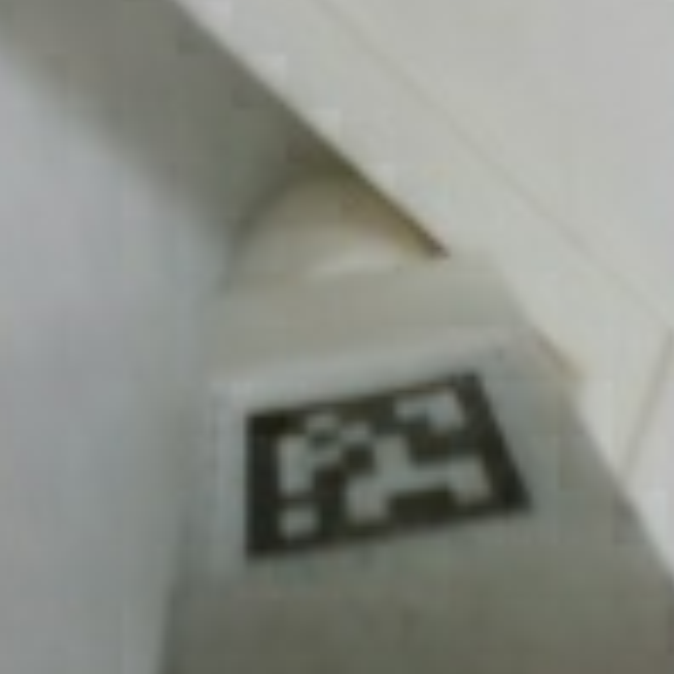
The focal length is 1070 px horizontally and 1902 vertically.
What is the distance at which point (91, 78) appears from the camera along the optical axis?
0.133 m

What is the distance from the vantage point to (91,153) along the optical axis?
0.134 metres

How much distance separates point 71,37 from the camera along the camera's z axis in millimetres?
132

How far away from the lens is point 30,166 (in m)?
0.134

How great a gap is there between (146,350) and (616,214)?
0.060 m

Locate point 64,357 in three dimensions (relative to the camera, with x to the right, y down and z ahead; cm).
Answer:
(-3.5, 0.2, 13.8)

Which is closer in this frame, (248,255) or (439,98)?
(439,98)

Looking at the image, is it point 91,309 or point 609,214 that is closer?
point 609,214

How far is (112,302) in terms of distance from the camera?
0.451 ft

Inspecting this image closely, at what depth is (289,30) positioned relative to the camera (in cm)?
10.9

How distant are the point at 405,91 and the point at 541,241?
0.017 metres

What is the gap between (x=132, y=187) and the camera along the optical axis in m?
0.136

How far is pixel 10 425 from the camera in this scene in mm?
138

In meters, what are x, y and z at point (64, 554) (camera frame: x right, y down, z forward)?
(-0.036, 0.016, 0.141)

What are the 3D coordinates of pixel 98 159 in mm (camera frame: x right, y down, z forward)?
(-29, -12, 135)

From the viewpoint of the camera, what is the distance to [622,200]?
0.116m

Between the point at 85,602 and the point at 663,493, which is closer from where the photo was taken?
the point at 663,493

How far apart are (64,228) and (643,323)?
7.0cm

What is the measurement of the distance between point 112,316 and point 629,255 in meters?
0.064

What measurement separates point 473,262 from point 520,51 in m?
0.013
